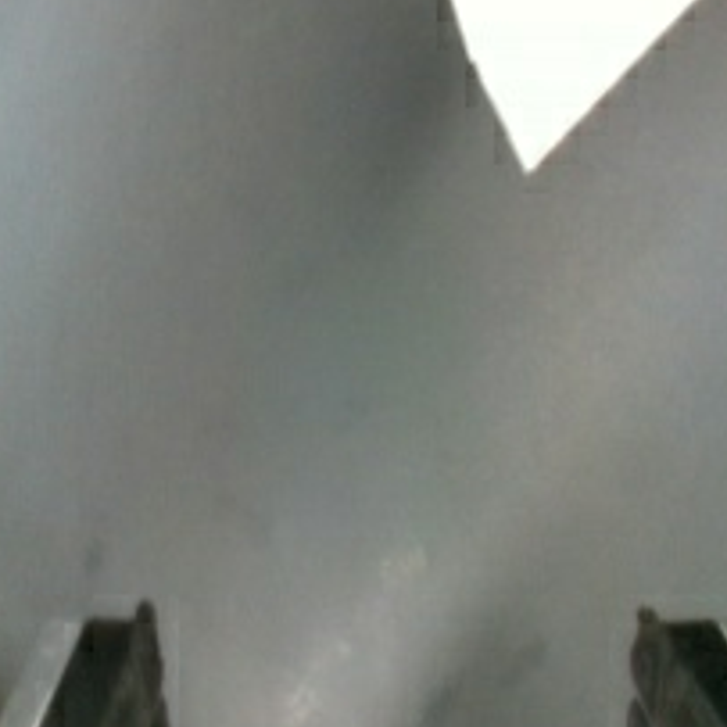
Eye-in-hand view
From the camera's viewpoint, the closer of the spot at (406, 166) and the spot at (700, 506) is the spot at (406, 166).
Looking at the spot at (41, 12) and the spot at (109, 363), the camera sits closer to the spot at (41, 12).
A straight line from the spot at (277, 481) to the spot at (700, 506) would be 11.0 cm long.
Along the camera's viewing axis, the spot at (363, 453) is 14.3 cm out.
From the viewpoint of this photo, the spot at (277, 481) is 14.4 cm away.
